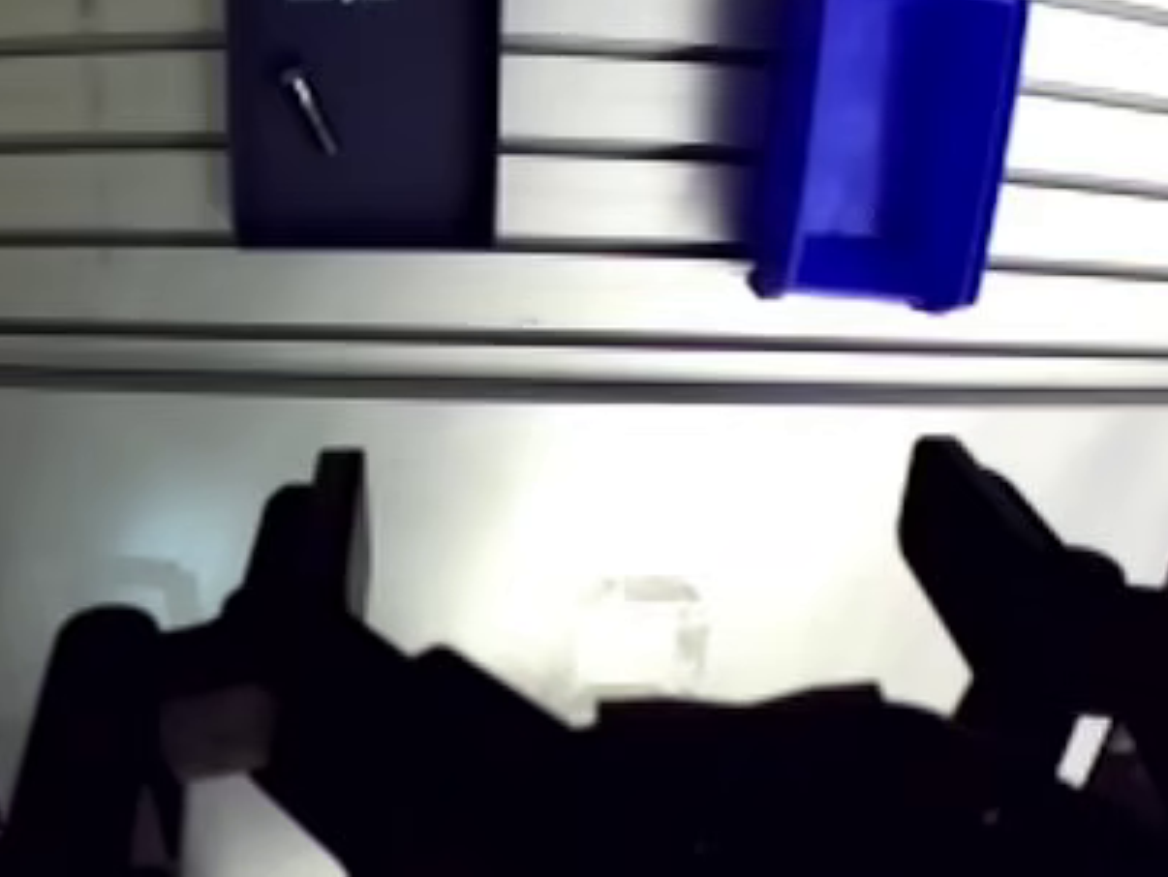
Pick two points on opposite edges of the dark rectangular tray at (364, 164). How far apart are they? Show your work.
Physical span ≈ 12.6 cm
Opposite edges: (228, 24), (498, 24)
Apparent span = 498 - 228 = 270 px
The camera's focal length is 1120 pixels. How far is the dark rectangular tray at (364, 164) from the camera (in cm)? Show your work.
Distance from the camera = focal length * physical span / apparent span = 1120 * 12.6 / 270 = 52.3 cm
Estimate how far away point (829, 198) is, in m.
0.546
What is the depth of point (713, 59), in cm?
53.1
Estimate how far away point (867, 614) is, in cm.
62.7
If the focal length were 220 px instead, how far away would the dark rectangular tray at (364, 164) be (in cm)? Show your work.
Distance from the camera = focal length * physical span / apparent span = 220 * 12.6 / 270 = 10.3 cm
